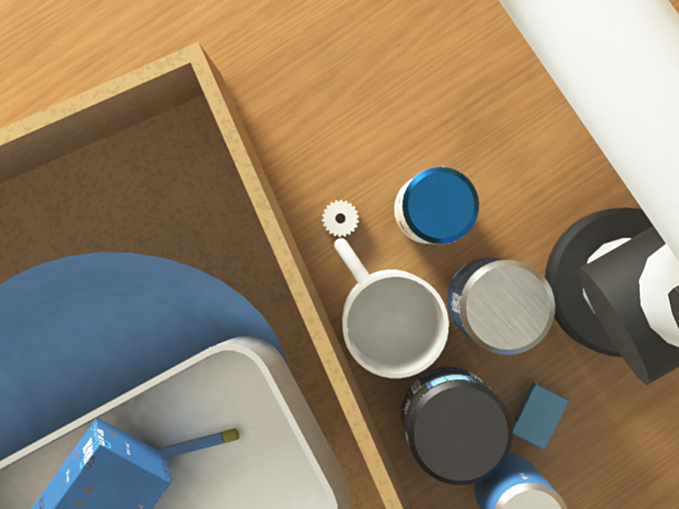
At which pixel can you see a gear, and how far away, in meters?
(348,215), 1.044 meters

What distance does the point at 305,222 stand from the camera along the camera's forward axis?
105.9 centimetres

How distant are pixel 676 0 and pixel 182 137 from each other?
0.399 m

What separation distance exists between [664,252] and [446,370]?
0.255 meters

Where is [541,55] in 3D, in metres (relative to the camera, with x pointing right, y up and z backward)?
(0.098, 0.096, -0.659)

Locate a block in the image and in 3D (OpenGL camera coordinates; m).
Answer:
(539, 415), at (0.153, -0.124, -1.043)

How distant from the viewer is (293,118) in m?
1.058

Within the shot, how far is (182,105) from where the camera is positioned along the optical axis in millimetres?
1055

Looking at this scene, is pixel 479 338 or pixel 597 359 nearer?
pixel 479 338

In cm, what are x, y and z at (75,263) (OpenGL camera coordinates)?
(-17.1, -0.6, -88.1)

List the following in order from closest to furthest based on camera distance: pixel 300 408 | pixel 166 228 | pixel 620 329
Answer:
1. pixel 620 329
2. pixel 300 408
3. pixel 166 228

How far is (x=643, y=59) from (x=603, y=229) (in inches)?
16.09

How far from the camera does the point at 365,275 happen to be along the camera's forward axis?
993 millimetres

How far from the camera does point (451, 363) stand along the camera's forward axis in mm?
1060

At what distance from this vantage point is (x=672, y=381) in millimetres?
1061

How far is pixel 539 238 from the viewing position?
1.059 metres

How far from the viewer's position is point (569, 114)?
3.471 ft

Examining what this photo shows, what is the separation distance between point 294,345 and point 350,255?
104mm

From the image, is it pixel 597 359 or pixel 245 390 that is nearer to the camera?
pixel 245 390
